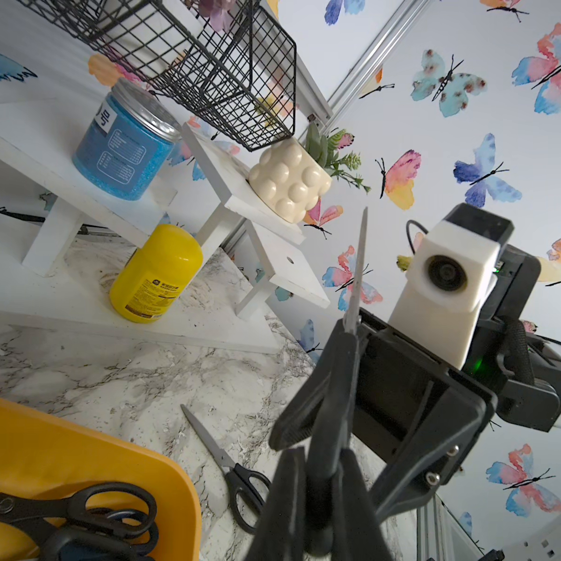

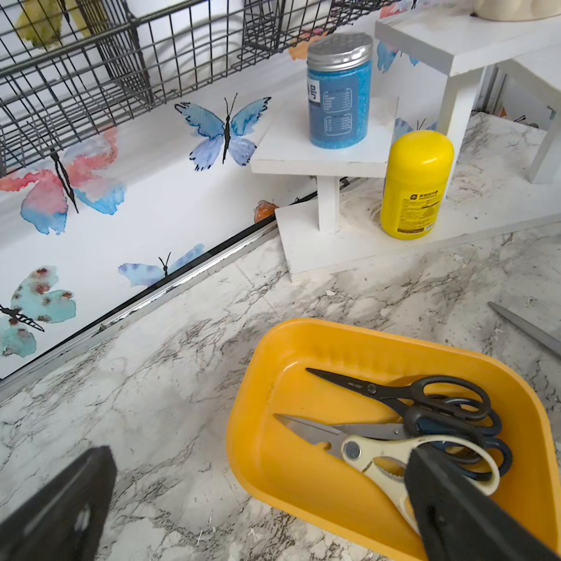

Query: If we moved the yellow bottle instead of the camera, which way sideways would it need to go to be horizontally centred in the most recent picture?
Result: Left.
